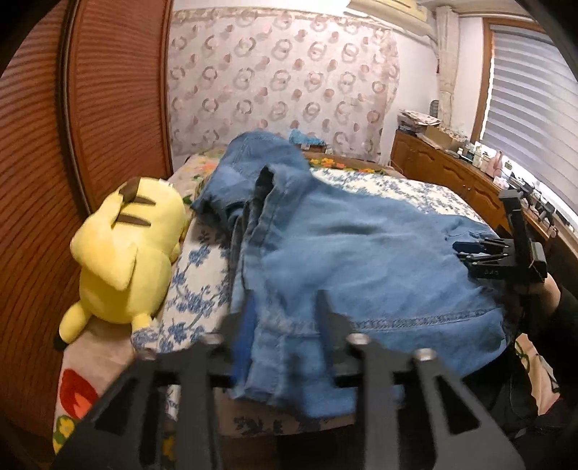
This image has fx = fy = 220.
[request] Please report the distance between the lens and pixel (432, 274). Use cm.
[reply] 22.4 cm.
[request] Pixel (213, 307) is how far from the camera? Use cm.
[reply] 20.2 cm.
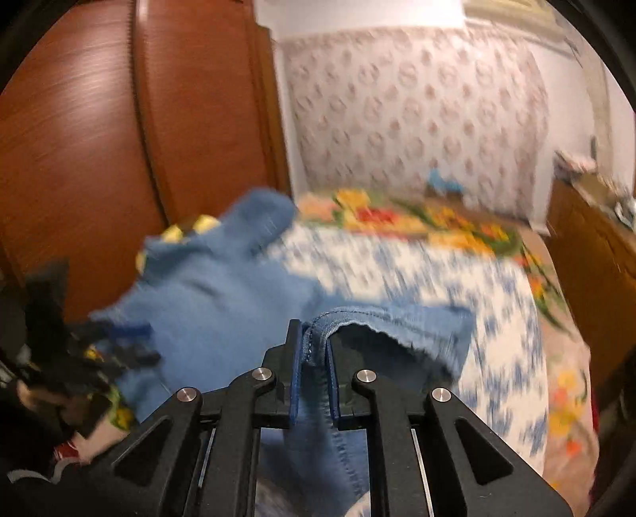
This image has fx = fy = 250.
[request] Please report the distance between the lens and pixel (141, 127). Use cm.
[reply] 67.6 cm.
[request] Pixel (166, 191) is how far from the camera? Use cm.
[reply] 83.4 cm.
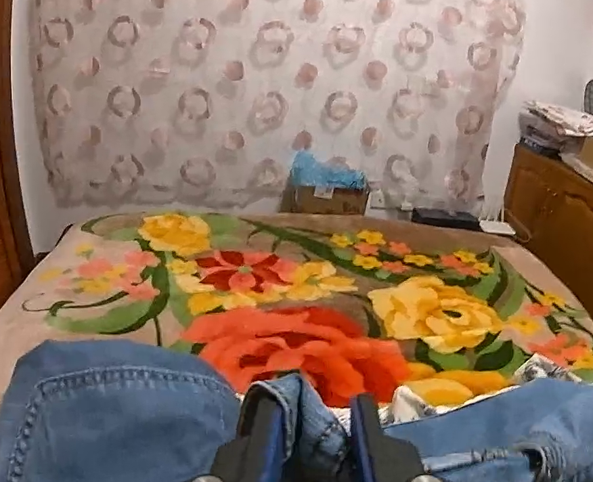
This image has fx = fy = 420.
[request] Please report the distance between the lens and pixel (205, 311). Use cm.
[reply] 85.3 cm.
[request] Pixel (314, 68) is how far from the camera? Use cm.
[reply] 174.8 cm.
